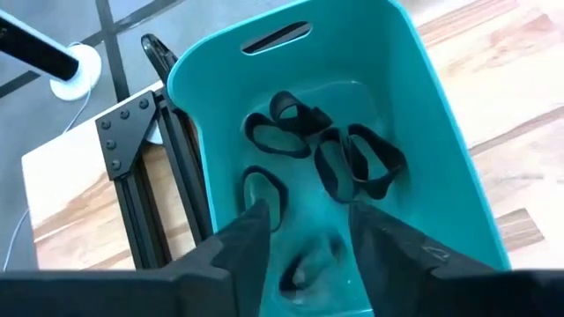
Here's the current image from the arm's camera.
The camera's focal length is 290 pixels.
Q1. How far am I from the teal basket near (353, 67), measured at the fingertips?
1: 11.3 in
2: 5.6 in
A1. 2: 5.6 in

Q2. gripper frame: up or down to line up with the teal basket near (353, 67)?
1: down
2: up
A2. 2: up

